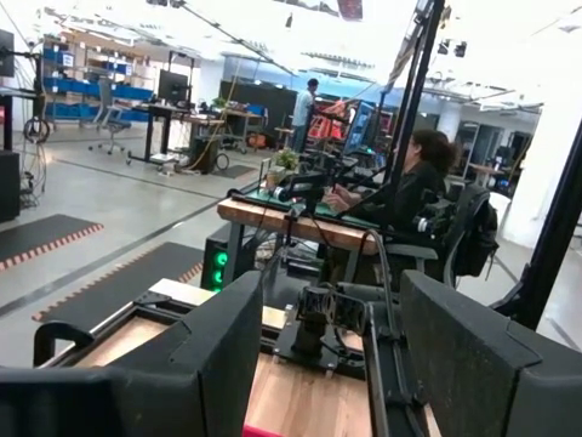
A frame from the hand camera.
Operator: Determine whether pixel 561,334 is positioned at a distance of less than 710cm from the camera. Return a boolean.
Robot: True
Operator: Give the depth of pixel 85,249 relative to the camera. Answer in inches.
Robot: 124.2in.
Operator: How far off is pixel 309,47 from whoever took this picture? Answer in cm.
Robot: It's about 554.9cm away.
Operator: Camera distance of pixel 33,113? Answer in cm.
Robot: It's about 410.0cm away.
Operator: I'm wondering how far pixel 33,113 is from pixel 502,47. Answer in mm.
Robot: About 5565mm, straight-line.
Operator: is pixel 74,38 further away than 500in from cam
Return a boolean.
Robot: False
